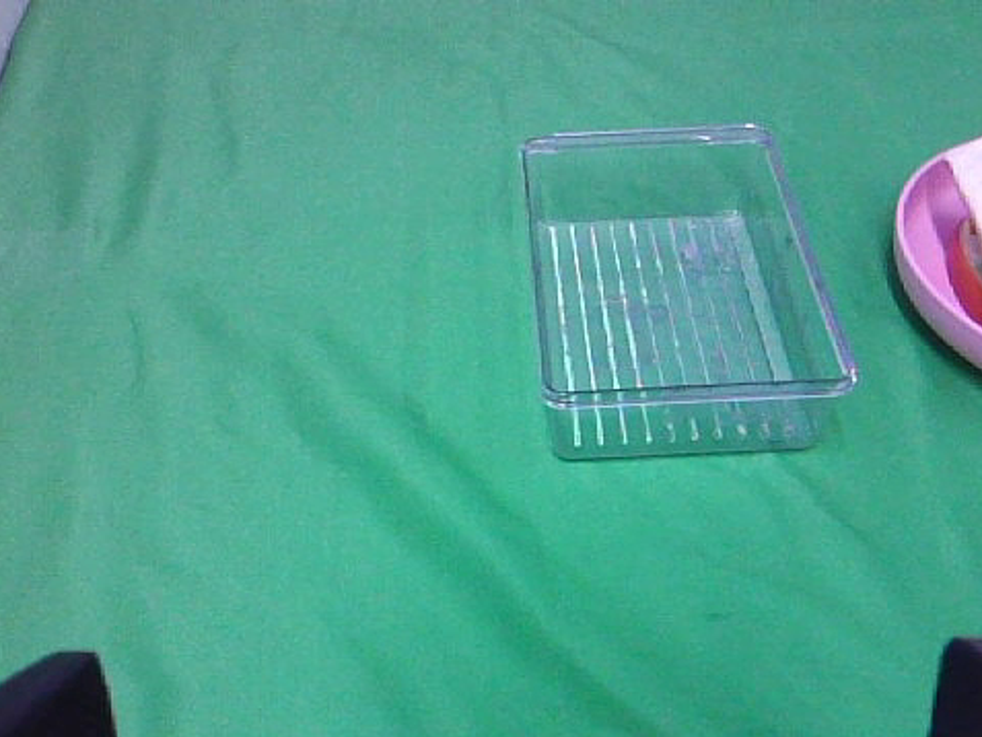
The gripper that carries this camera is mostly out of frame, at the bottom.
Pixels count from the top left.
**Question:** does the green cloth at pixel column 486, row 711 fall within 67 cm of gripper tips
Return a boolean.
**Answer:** true

